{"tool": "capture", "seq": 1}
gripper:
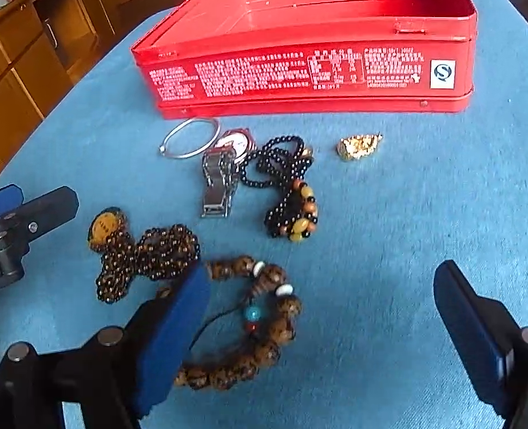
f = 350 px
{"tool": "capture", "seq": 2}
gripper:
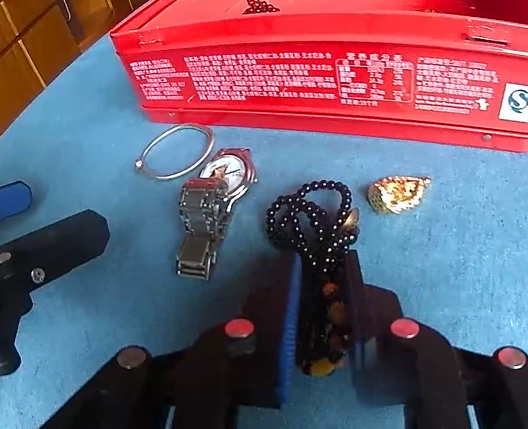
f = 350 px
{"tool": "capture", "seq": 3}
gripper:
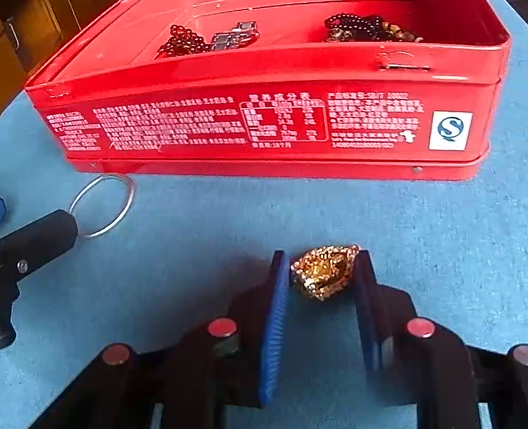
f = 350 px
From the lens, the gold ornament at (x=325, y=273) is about 0.124 m away.
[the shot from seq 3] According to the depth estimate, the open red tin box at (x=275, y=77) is 0.121 m from the camera.
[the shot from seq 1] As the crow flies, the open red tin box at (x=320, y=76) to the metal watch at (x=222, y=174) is 0.087 m.
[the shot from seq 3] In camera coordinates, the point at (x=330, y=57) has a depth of 0.109 m.
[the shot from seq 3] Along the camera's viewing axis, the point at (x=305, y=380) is 0.111 m out.
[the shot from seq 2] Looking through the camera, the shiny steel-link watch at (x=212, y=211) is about 0.145 m away.
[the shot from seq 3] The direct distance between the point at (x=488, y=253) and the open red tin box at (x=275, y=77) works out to 0.108 m.
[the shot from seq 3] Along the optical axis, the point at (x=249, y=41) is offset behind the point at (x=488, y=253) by 0.134 m.
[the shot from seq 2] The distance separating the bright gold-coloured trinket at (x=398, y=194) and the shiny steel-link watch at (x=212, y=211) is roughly 0.078 m.
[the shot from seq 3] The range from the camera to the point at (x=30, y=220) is 0.198 m.
